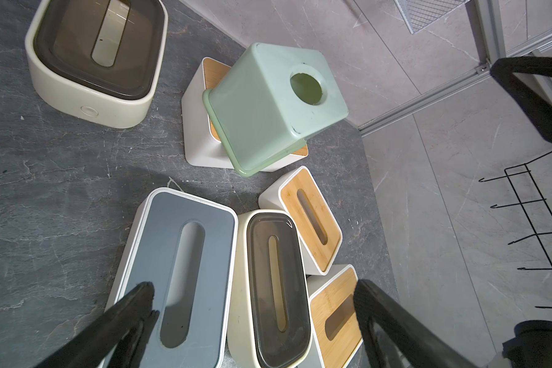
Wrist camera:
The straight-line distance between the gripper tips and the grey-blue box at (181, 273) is 17 cm.
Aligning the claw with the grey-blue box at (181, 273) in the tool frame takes 8 cm left and 11 cm down.
